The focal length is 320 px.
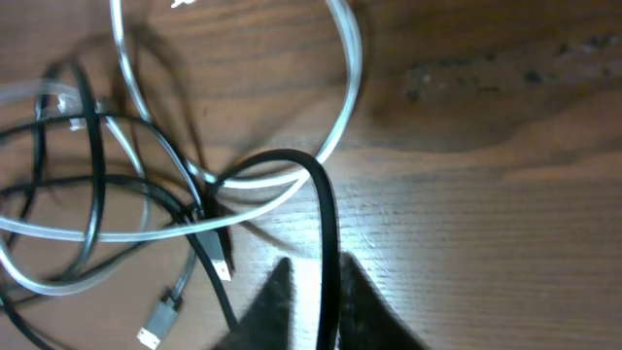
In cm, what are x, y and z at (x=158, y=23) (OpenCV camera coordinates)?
(-7.3, -7.3, 15.3)

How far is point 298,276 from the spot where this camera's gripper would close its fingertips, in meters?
0.081

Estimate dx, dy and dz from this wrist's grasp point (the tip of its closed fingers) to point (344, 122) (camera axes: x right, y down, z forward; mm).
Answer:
(17, -58, 50)

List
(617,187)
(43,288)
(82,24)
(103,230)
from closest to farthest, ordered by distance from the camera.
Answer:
(617,187)
(82,24)
(103,230)
(43,288)

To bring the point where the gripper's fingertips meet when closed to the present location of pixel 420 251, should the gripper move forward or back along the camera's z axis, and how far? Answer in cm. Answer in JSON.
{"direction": "forward", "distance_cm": 5.8}

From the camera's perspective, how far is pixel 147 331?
21.1 centimetres

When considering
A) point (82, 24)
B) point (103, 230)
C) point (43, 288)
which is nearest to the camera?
point (82, 24)

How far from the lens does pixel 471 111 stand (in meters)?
0.131

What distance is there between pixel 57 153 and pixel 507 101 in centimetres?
24.1

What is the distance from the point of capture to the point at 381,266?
159mm

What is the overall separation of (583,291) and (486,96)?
0.324 feet

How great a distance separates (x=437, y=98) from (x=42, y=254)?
10.50 inches

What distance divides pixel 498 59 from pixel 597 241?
0.291ft

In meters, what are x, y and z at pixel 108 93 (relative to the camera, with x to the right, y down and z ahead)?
(-0.108, -0.043, 0.169)

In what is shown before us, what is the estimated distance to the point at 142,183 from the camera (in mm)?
179

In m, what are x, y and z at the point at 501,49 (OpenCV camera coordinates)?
(0.076, -0.049, 0.123)

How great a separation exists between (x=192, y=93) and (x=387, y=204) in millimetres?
110

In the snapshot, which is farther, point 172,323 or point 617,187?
point 172,323

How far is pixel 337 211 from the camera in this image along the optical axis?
15.7cm

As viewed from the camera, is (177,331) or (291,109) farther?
(177,331)

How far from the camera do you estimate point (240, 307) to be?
0.615 ft

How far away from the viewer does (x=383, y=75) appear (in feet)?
0.445

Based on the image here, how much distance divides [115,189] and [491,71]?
8.02 inches

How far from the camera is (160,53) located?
6.16 inches

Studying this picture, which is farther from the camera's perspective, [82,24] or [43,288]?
[43,288]

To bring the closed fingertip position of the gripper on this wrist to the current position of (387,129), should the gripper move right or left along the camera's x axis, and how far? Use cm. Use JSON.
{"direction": "right", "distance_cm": 3.6}

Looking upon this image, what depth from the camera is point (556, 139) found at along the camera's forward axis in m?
0.127
